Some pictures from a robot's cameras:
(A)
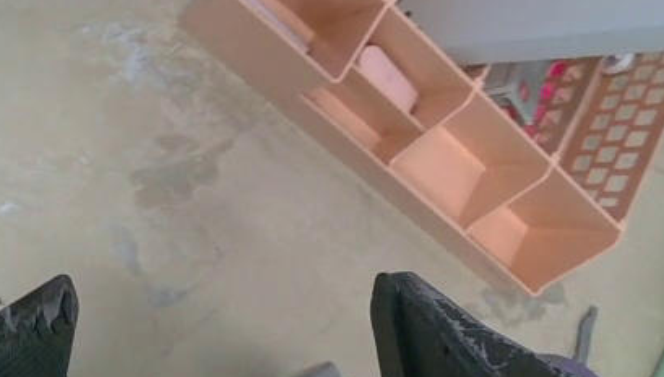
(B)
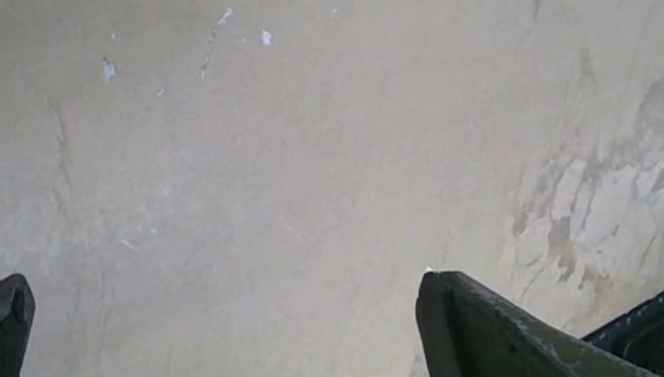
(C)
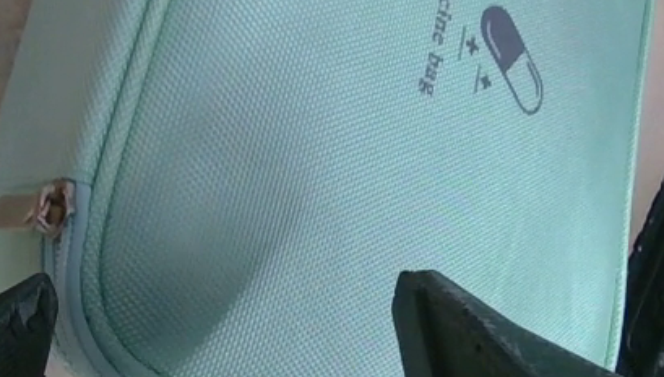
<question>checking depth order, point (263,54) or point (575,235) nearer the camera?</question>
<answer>point (263,54)</answer>
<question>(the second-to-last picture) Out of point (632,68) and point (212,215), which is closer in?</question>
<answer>point (212,215)</answer>
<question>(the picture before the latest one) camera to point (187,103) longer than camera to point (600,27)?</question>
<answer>no</answer>
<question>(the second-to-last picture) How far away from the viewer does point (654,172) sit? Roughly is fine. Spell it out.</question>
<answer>fifty-three centimetres</answer>
